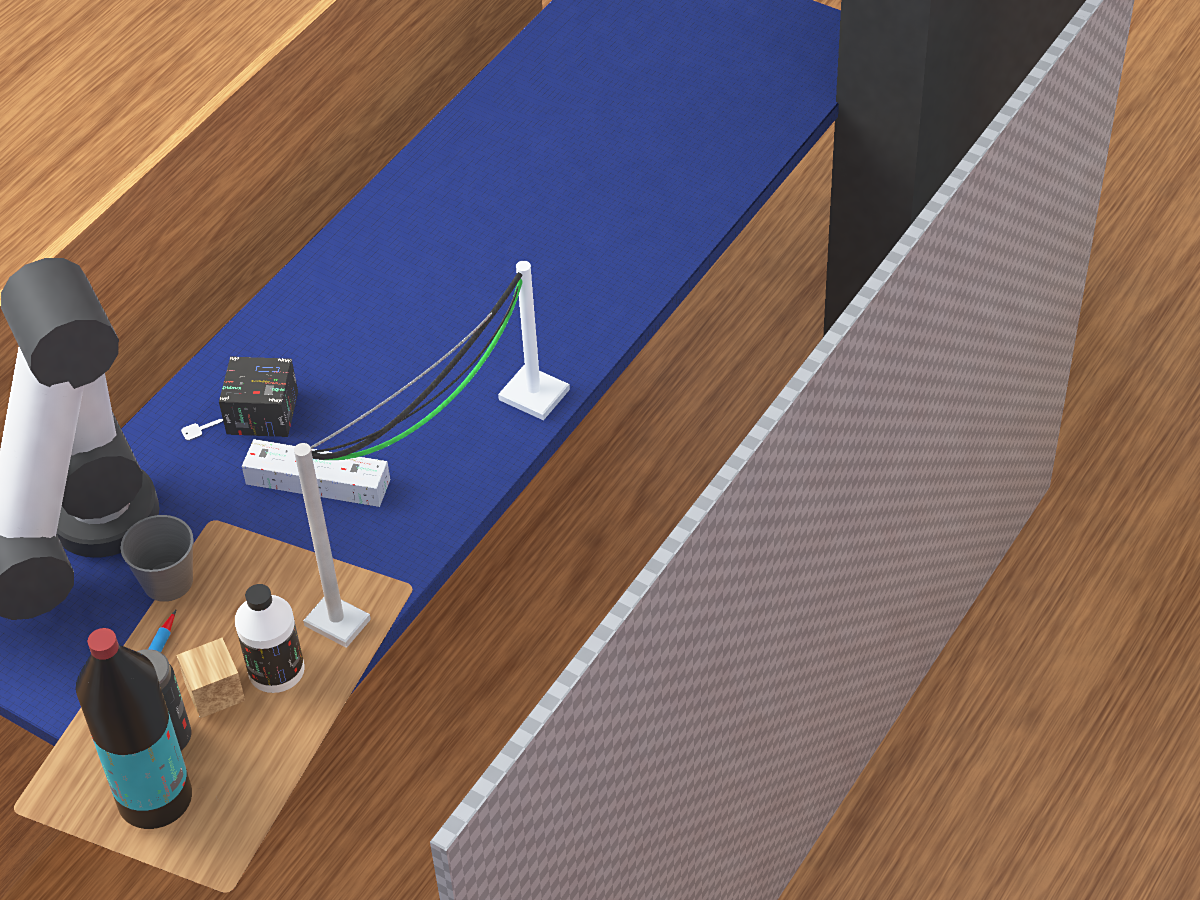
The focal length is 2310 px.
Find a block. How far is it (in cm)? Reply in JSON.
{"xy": [211, 677], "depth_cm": 274.2}
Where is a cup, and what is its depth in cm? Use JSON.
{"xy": [160, 556], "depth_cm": 291.9}
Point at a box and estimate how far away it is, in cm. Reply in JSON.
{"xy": [331, 476], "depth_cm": 296.7}
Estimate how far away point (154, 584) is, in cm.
285.3
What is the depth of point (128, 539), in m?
2.868
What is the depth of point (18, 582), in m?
2.760
